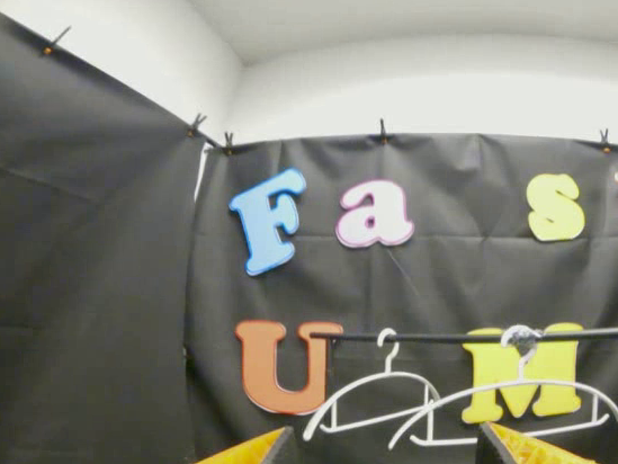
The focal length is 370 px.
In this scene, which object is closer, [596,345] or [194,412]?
[596,345]

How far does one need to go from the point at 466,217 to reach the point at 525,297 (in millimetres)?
261

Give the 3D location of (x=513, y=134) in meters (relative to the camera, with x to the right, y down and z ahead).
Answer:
(0.549, -0.331, 0.859)

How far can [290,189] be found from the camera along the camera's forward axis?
938mm

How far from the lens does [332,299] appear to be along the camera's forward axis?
0.832 metres

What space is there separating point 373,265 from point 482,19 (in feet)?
4.304

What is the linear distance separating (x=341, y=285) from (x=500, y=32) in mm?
1419

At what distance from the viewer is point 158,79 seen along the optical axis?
1.204 m

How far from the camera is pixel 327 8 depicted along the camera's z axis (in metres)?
1.308

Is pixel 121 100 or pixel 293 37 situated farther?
pixel 293 37

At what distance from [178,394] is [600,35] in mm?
2202

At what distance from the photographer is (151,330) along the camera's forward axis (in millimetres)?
821

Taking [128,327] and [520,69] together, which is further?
[520,69]

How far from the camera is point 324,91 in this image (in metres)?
1.362

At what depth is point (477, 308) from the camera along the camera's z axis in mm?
718

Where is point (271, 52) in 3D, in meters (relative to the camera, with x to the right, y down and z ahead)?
(-0.240, -1.031, 1.625)

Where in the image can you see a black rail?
(573, 336)

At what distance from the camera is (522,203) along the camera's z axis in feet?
2.526
